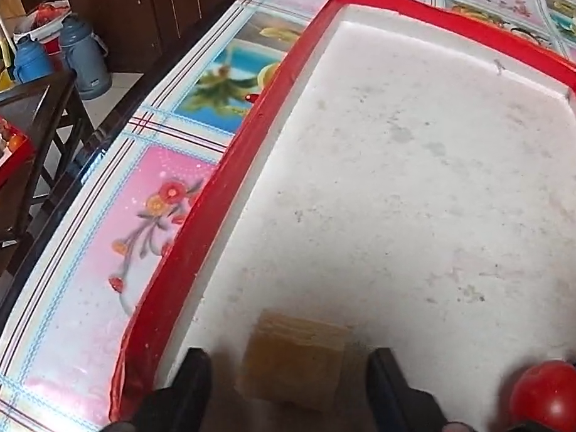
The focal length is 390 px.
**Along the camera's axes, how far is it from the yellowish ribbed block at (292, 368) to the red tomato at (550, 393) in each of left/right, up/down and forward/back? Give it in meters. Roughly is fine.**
0.08 m right; 0.01 m down; 0.01 m back

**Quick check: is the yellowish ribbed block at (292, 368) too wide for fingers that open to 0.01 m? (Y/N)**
Y

